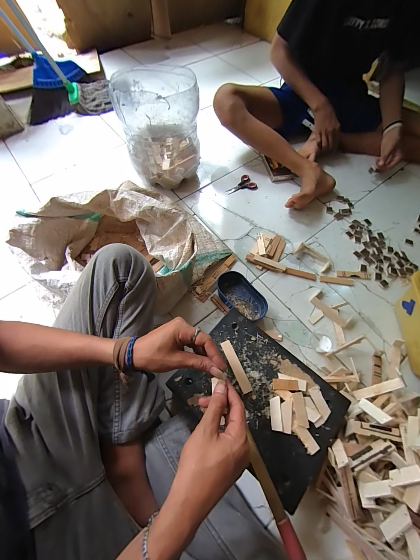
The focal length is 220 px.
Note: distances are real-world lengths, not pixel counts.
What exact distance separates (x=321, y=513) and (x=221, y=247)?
624 millimetres

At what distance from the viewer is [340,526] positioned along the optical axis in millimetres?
415

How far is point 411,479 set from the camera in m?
0.308

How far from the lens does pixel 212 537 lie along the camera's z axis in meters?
0.346

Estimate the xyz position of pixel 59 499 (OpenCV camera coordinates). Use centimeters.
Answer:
(-21.4, 31.1, 31.3)

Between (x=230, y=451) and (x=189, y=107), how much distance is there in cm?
76.2

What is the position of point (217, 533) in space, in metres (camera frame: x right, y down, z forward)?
(0.012, 0.400, 0.348)

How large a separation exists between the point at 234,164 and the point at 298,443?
34.54 inches

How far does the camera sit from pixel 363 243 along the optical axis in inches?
27.65

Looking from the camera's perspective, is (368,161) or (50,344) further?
(368,161)

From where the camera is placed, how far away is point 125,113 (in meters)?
0.571

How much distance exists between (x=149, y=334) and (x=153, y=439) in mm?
253

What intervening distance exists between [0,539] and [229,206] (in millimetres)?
817

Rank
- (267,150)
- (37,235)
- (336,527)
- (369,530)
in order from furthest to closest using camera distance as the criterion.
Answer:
1. (267,150)
2. (37,235)
3. (336,527)
4. (369,530)

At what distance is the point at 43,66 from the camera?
2.858 ft

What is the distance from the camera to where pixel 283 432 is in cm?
37.3

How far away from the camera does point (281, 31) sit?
2.348 feet

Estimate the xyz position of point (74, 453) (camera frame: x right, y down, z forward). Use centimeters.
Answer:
(-21.5, 27.5, 34.9)

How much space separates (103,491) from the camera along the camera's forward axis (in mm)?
336

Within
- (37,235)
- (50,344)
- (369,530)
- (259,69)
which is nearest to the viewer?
(50,344)

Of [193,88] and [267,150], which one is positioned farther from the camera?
[267,150]

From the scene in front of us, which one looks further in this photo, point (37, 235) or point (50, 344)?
point (37, 235)

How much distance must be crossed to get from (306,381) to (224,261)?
1.231 ft
